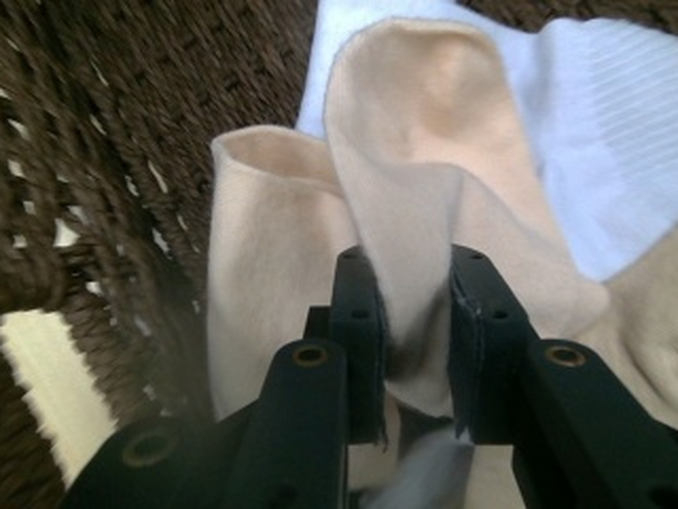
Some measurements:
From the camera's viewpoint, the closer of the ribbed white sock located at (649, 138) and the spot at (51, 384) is the spot at (51, 384).
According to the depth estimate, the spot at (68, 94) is 16.9 cm from the camera.
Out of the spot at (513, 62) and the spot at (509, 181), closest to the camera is the spot at (509, 181).
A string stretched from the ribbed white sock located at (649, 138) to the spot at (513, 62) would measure 5.0 cm.
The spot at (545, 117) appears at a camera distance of 14.4 cm.
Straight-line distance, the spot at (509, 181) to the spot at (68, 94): 15.4 cm.
